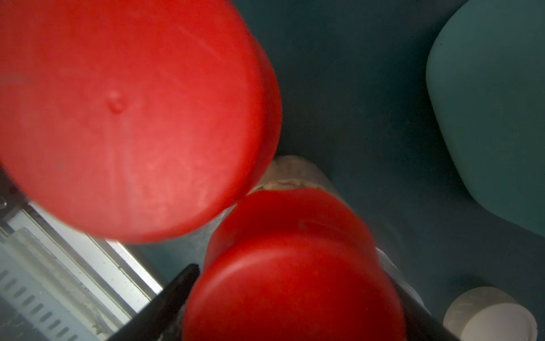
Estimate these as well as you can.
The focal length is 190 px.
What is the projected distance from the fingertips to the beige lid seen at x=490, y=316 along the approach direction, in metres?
About 0.049 m, forward only.
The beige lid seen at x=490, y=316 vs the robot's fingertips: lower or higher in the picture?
The beige lid seen at x=490, y=316 is lower in the picture.
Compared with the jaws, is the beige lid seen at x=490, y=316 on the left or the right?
Pretty sure it's right.
